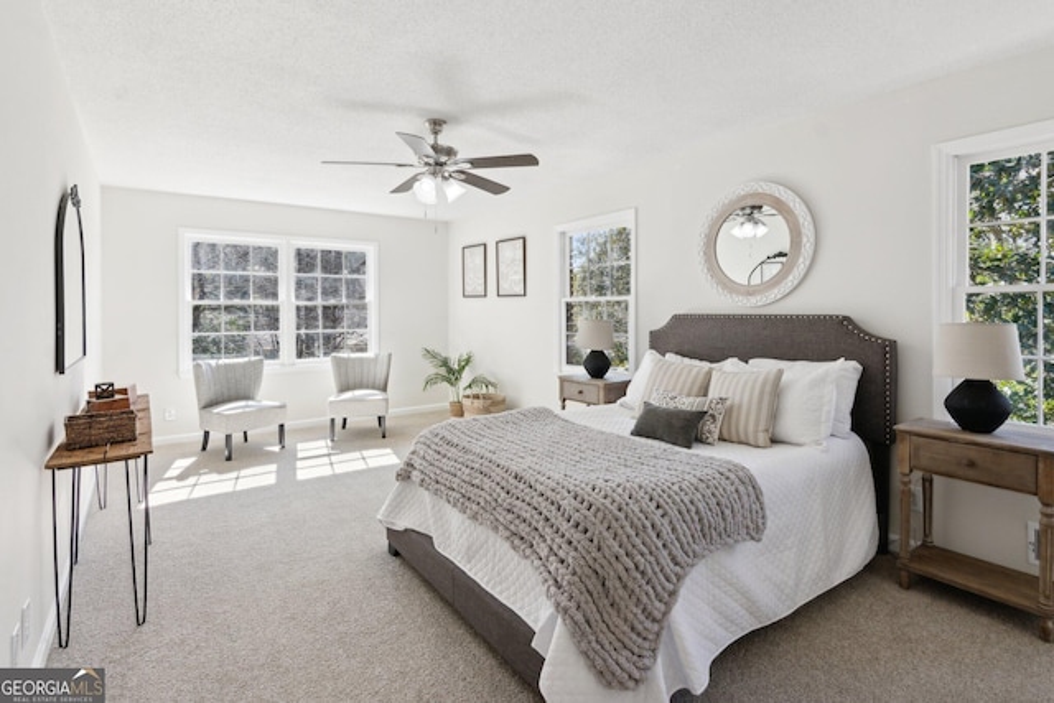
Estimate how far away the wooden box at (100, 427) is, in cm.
235.7
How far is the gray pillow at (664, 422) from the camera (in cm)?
277.7
